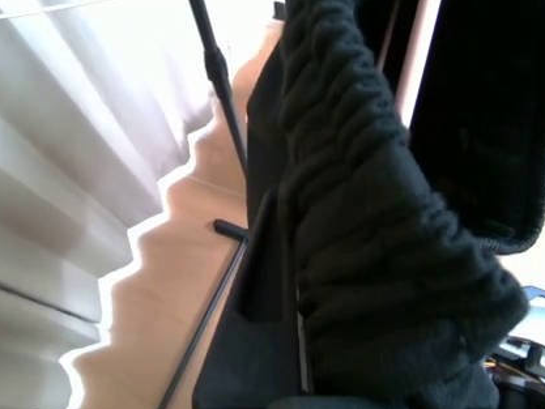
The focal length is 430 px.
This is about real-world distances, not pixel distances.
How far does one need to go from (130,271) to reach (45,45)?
30.62 inches

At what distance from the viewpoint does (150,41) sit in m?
1.182

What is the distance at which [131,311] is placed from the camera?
1.368 m

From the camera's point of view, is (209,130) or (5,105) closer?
(5,105)

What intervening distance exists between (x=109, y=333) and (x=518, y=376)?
1.152 metres

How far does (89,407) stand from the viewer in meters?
1.252

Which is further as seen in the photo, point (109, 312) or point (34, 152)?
point (109, 312)

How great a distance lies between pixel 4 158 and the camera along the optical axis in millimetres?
857

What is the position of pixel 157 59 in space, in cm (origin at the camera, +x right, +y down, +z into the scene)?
(-32.7, -41.3, 123.5)

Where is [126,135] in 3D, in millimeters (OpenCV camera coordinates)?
(-423, -200, 1255)

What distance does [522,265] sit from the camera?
1283 mm

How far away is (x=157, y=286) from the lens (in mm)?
1396

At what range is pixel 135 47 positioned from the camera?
112.5 cm

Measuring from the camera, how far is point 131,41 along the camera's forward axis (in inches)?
43.15

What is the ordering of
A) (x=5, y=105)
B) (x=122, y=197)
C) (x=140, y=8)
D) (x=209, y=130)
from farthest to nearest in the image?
(x=209, y=130) > (x=122, y=197) > (x=140, y=8) > (x=5, y=105)

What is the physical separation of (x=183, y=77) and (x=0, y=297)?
83.9 centimetres

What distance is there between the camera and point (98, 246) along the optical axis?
1223 millimetres

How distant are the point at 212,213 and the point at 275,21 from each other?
929 millimetres

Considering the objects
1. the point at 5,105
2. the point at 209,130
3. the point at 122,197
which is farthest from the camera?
the point at 209,130

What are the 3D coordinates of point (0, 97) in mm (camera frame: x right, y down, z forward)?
(-520, -205, 834)

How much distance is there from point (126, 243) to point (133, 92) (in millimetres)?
488

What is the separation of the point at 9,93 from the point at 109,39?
11.24 inches

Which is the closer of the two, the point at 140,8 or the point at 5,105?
the point at 5,105
